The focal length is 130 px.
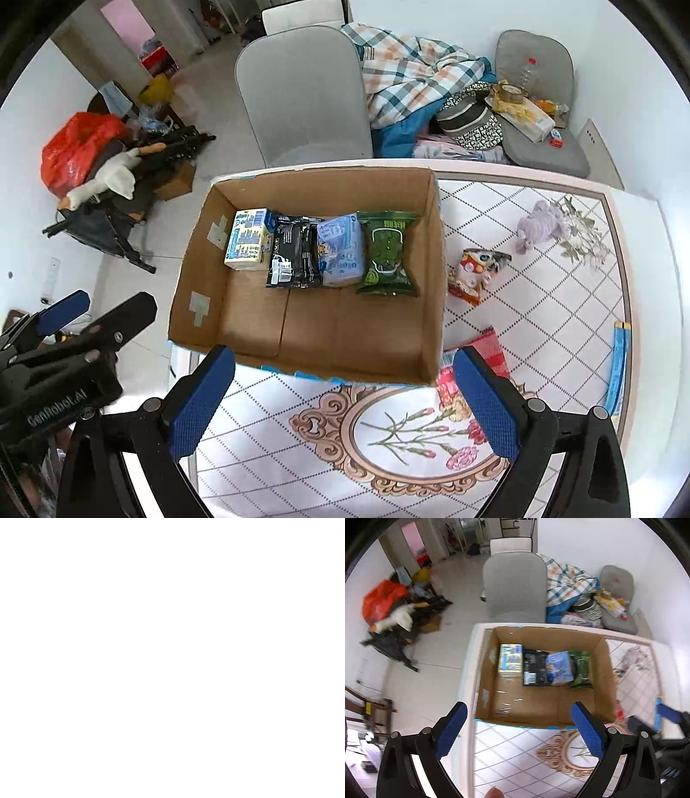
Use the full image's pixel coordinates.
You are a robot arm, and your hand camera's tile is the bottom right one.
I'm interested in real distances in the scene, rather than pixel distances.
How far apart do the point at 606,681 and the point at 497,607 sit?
763 millimetres

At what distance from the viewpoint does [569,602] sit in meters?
0.803

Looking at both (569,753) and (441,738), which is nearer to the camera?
(441,738)

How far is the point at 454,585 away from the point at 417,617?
1.038m

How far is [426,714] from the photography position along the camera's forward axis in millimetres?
1035

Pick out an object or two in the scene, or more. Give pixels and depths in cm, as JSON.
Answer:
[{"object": "green pack", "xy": [580, 666], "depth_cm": 34.2}, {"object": "yellow pack", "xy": [510, 659], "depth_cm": 36.6}, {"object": "light blue pack", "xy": [559, 667], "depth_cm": 37.2}, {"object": "open cardboard box", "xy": [601, 669], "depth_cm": 33.1}, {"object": "black pack", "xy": [534, 666], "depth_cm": 38.5}]

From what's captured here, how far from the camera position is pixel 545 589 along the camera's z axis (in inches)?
26.64

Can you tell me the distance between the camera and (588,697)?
1.157ft

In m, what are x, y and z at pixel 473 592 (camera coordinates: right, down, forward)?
(-0.642, -1.039, 1.650)

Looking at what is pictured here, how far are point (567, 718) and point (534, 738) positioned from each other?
0.348 ft

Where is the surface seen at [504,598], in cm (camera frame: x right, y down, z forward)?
(-8.6, -41.4, 75.7)

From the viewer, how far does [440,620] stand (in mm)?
1471

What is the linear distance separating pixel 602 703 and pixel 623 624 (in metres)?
0.920

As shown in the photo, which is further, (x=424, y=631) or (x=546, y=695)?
(x=424, y=631)

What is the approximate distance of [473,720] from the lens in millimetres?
358

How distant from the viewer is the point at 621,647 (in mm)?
420

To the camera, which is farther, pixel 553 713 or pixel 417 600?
pixel 417 600

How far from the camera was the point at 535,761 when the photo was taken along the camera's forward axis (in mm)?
301
